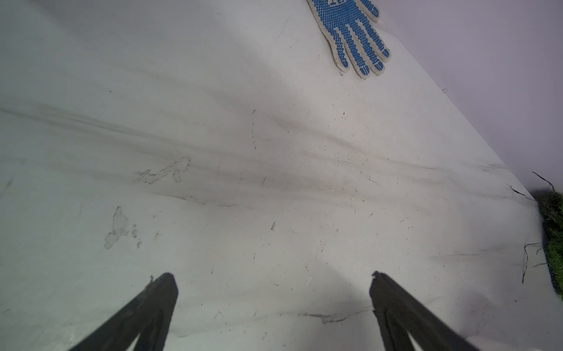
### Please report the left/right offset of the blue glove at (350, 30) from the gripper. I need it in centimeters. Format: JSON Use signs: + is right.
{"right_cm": 11.5}

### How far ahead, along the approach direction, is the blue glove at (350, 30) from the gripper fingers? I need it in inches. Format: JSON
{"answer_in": 12.0}

